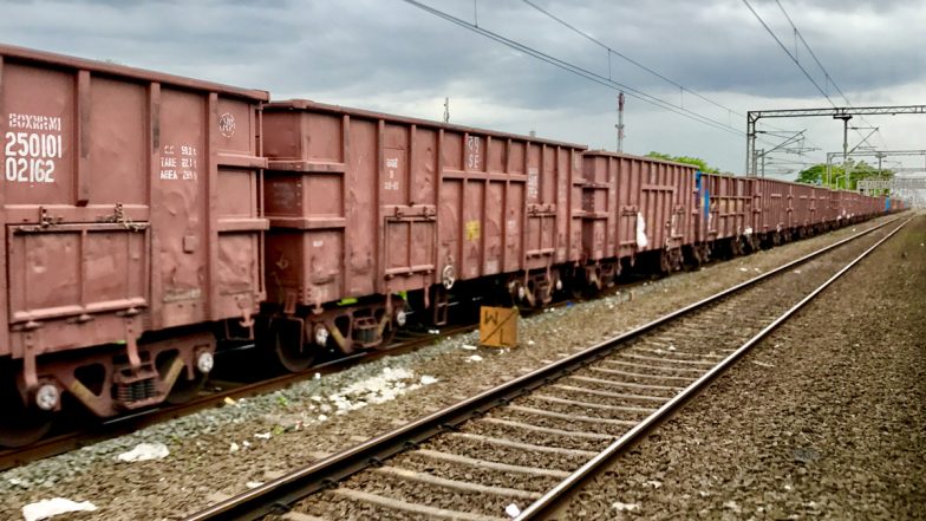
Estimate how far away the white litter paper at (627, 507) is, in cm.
540.8
